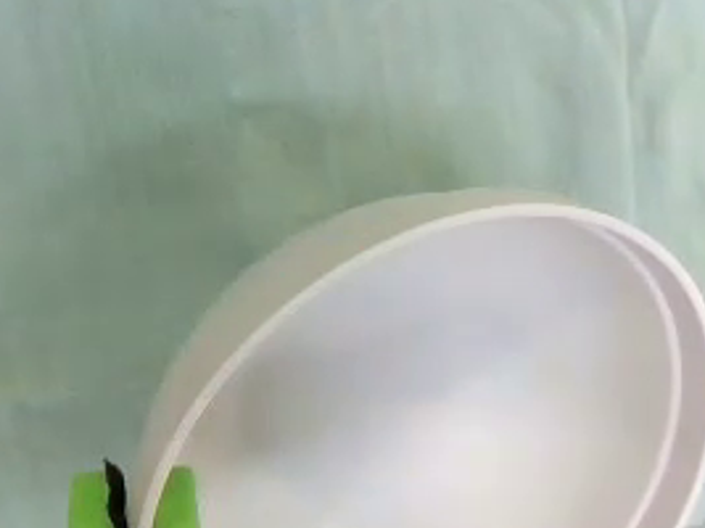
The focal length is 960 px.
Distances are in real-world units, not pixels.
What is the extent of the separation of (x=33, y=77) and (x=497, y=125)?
0.103m

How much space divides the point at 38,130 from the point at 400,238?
0.271 ft

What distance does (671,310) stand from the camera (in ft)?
0.553

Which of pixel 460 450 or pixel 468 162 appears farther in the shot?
pixel 468 162

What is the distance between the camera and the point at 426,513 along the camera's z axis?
18.7cm

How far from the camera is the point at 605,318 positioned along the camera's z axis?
176mm

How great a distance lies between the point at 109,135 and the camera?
183 millimetres

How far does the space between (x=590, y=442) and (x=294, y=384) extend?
0.061 meters

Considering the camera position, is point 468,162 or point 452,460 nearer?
point 452,460

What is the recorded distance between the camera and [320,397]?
6.84 inches

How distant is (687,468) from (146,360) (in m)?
0.114

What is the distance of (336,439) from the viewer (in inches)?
7.02

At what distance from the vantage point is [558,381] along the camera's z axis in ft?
0.599

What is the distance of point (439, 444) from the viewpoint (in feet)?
0.607

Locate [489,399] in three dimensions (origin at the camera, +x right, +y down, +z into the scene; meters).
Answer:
(0.027, 0.026, 0.184)

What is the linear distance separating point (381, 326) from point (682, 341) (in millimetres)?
56

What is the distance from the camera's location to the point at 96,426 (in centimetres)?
20.1

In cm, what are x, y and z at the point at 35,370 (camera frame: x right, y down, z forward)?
(-6.6, 2.3, 19.2)

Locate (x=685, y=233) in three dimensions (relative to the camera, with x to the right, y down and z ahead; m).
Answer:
(0.090, -0.007, 0.247)

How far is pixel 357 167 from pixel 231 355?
3.26 inches
